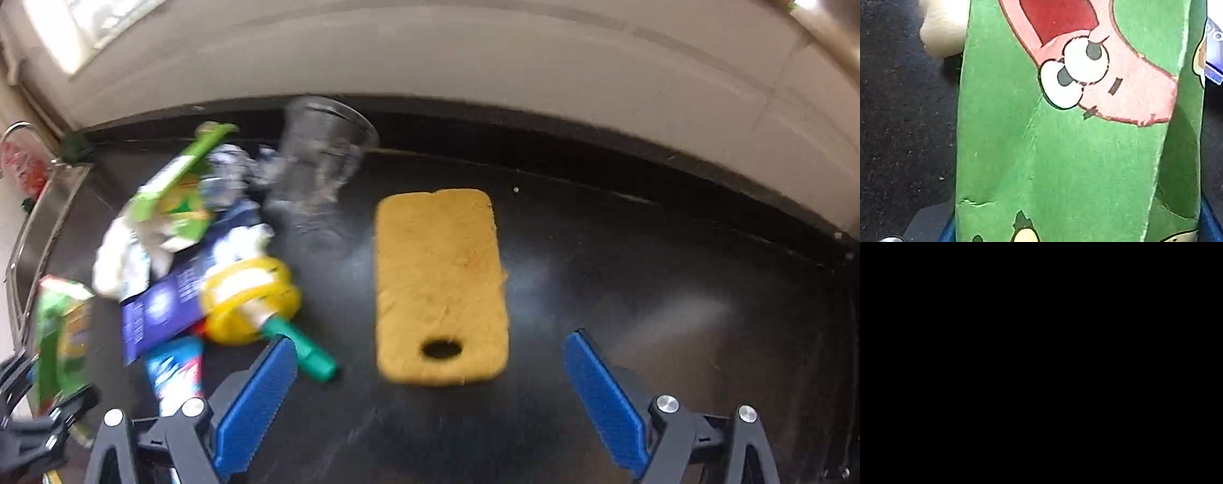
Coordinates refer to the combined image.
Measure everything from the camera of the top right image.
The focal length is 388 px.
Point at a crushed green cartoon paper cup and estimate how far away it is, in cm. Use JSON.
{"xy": [1076, 118], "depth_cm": 7.9}
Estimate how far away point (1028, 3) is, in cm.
8.8
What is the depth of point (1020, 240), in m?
0.076
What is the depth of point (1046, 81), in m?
0.085
